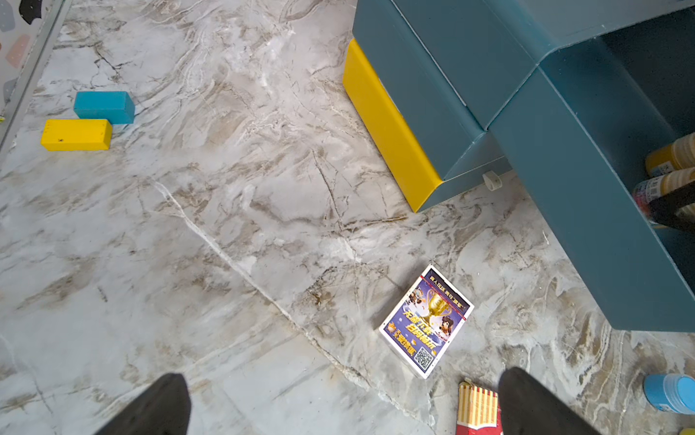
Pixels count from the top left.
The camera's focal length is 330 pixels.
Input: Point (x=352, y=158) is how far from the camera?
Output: About 0.404 meters.
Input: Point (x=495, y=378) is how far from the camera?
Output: About 0.340 meters.
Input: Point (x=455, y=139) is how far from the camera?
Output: About 0.278 meters.
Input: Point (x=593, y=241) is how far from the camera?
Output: About 0.218 meters.
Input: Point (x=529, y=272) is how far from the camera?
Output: About 0.390 meters.
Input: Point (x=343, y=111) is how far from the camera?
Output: About 0.429 meters.
